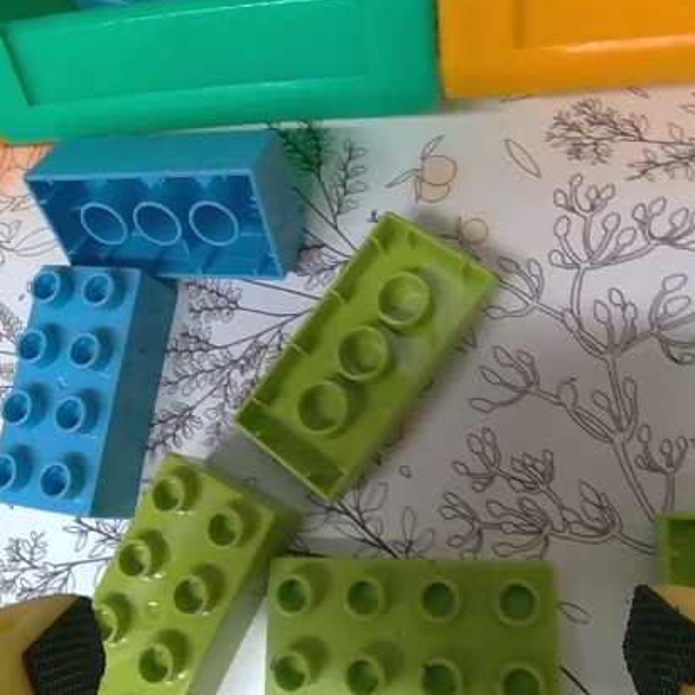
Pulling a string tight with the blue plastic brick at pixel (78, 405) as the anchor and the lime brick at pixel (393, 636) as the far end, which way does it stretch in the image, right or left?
right
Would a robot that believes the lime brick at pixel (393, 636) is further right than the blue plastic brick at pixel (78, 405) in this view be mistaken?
no
